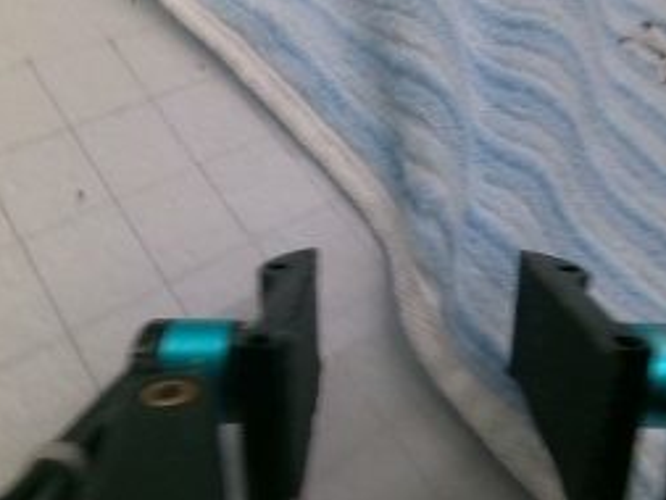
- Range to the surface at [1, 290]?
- approximately 11.2 centimetres
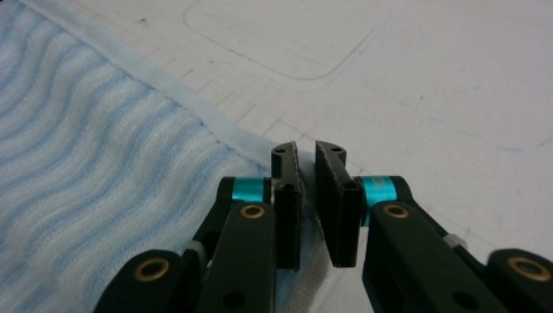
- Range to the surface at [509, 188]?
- approximately 15.0 centimetres
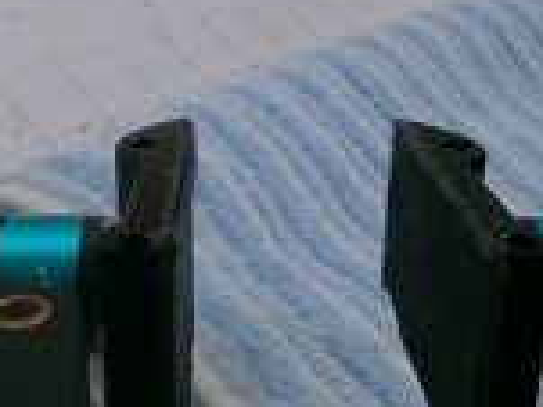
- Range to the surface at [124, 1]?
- approximately 24.0 centimetres
